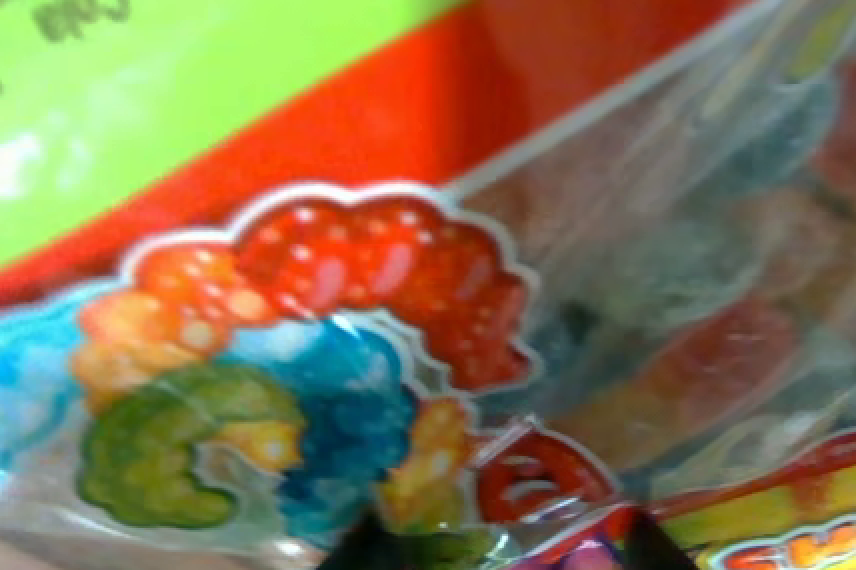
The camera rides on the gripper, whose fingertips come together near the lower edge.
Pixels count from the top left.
Q1. how much sideways and how much vertical for the gripper to target the Haribo bag at (489, 247)
Give it in meters. Use a full sentence.
A1. The alignment correction needed for the Haribo bag at (489, 247) in the gripper's own frame is 0.000 metres left and 0.047 metres up.

Q2. What's the z-distance of the Haribo bag at (489, 247) from the camera? Give it in meters. Use a full sentence.
A2. From where the picture was taken, the Haribo bag at (489, 247) is about 0.073 metres away.

